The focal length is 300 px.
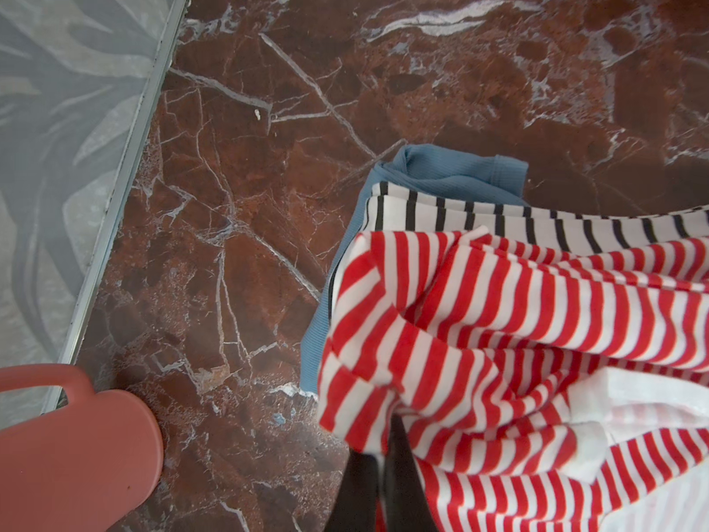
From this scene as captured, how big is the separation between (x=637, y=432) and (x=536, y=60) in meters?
0.223

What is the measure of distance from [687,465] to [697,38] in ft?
0.789

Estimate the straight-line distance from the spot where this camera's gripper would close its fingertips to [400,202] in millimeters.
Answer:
123

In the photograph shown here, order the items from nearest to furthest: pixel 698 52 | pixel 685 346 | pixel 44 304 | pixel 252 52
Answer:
1. pixel 685 346
2. pixel 698 52
3. pixel 252 52
4. pixel 44 304

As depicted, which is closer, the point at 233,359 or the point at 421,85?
the point at 421,85

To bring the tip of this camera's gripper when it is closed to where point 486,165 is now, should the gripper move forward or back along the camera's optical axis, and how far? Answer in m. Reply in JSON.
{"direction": "forward", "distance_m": 0.096}

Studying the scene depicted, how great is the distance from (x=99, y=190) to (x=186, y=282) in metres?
0.177

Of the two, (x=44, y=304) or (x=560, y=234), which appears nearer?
(x=560, y=234)

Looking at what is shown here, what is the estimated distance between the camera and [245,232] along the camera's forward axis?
0.255m

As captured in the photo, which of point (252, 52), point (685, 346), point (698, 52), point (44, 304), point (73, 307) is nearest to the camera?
point (685, 346)

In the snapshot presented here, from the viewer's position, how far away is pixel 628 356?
12.5 cm

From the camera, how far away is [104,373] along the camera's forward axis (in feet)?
0.949

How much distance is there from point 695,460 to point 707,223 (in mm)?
126

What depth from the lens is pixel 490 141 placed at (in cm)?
20.5

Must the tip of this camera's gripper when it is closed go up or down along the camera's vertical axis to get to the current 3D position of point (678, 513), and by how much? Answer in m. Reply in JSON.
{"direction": "down", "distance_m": 0.072}

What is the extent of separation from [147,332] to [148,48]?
28.2 cm

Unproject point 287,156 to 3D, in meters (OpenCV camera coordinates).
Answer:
(-0.053, -0.083, 0.246)

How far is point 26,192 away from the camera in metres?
0.297

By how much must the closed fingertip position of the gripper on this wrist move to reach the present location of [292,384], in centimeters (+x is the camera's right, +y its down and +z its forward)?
(-5.6, 3.7, 14.5)

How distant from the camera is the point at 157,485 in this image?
10.68 inches

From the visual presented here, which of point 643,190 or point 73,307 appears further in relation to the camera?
point 73,307

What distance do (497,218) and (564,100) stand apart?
0.098 m

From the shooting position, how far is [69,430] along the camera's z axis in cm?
23.3

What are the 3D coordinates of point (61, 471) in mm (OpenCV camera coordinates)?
(-190, 126, 213)

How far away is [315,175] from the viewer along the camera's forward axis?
0.785 ft

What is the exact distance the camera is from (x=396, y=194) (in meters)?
0.186

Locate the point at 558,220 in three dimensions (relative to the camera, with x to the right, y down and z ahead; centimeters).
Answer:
(12.8, -2.7, 17.6)
